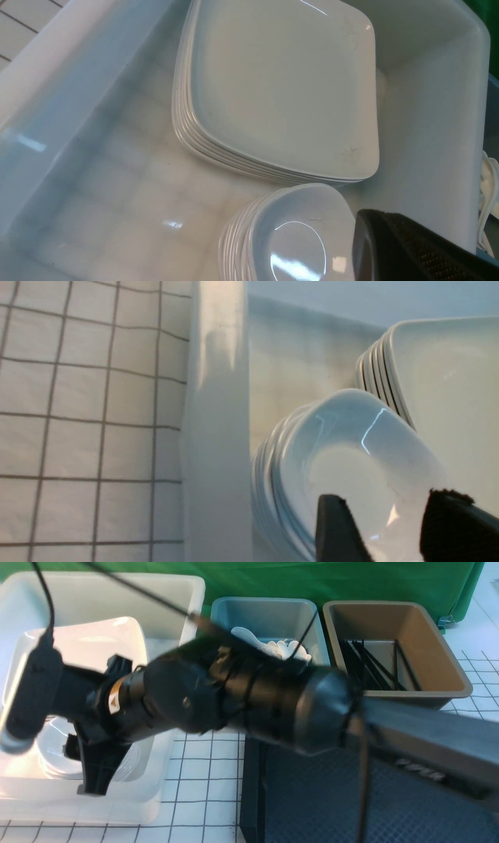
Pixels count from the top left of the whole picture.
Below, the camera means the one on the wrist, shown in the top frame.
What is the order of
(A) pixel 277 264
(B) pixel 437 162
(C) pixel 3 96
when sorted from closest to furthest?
1. (C) pixel 3 96
2. (A) pixel 277 264
3. (B) pixel 437 162

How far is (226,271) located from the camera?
31.5cm

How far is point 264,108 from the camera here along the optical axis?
0.39 meters

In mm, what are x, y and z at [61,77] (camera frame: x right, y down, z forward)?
(-121, -43, 227)

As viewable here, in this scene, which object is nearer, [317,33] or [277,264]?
[277,264]

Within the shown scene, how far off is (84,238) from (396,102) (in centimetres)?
45.1

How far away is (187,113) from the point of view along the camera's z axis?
1.084ft

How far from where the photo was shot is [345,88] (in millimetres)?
451

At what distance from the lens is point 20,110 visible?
0.20 m

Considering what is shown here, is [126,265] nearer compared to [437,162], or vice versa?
[126,265]

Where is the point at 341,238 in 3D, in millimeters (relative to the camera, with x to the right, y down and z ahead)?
(90, 93, 353)

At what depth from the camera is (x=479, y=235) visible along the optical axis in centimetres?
54.2

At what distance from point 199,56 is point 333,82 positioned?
0.584 ft

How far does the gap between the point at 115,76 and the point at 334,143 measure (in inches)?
10.06

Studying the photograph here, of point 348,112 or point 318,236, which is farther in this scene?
point 348,112

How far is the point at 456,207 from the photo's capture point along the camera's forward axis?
36.2 cm

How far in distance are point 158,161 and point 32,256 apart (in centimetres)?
13.6

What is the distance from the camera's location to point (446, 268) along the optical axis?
0.08 m

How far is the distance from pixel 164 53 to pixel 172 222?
0.635 feet

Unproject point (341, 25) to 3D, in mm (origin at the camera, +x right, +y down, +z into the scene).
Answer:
(119, -159, 470)

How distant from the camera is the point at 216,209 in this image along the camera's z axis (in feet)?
1.26

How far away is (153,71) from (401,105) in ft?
1.16

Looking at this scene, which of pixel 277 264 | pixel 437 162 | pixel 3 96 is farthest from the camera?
pixel 437 162
